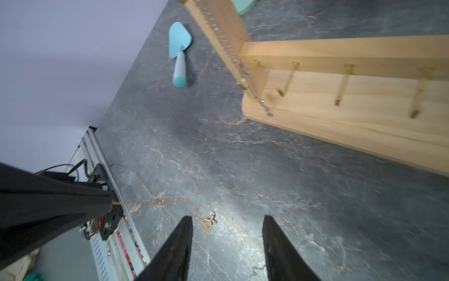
Prompt: Along the gripper's forward direction, how far do the fingertips have left to the pale wooden stand at pixel (x=362, y=95), in m? Round it. Answer in JSON.
Response: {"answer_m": 0.11}

Prompt: Tell me which way, left or right, the TCP should go for the hook at pixel (x=283, y=92). Answer in JSON.
Response: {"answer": "right"}

Prompt: Before grasping the pale wooden stand at pixel (x=362, y=95), should you move the gripper right? Answer in JSON.
Response: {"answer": true}

Prompt: In the wrist image, what vertical offset does the hook at pixel (x=283, y=92) have from the end effector's pointing axis, in m? Round it. Answer in JSON. Use signs: + is up.
Response: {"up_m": 0.04}

